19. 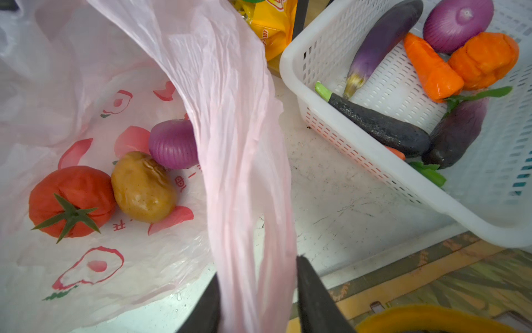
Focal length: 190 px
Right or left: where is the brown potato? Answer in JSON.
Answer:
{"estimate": "left"}
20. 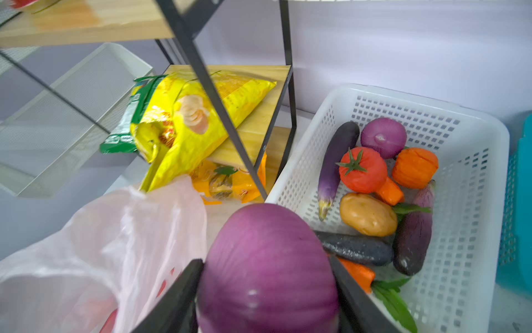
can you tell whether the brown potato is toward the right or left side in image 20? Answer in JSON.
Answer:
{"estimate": "right"}
